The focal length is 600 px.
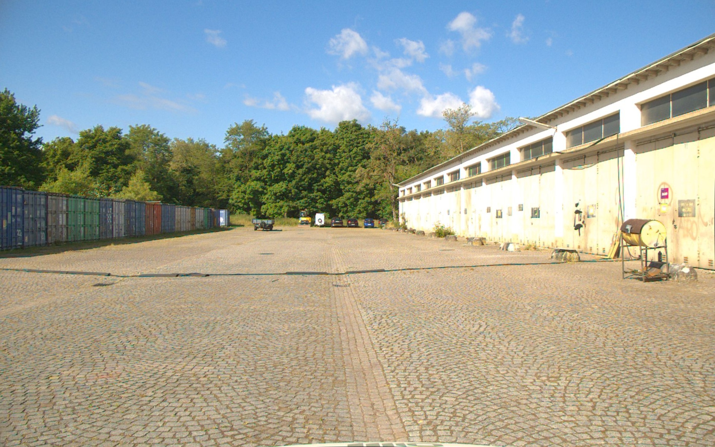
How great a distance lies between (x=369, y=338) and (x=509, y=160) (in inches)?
1016

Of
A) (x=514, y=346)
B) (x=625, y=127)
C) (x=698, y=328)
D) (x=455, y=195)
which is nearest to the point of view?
(x=514, y=346)

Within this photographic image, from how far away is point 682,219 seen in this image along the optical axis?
1707 centimetres

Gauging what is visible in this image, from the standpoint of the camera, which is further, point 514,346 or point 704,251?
point 704,251

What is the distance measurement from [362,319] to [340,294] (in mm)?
3428

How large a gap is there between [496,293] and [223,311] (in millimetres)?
5344

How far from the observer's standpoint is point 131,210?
4307 cm

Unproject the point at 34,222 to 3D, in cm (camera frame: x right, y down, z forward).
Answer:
(-1536, 12, 2811)

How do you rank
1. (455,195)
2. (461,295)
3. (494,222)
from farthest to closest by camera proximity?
(455,195) > (494,222) > (461,295)

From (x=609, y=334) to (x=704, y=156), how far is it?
1077cm

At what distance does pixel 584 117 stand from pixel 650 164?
16.4 feet

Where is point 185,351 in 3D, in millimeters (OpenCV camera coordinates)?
(-2081, 1462, 7027)

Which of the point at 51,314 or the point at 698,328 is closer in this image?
the point at 698,328

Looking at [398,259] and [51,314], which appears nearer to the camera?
[51,314]

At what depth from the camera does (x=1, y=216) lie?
2506 cm

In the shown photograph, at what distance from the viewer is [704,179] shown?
16076mm

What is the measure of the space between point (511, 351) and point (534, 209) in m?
23.1

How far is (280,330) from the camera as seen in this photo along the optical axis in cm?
838

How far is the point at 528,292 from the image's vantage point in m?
11.9

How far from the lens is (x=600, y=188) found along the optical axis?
72.7 ft

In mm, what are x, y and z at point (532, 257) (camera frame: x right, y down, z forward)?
(5692, 1227, 20256)

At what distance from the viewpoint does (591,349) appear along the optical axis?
6811 mm

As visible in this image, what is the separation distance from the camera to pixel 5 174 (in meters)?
59.4
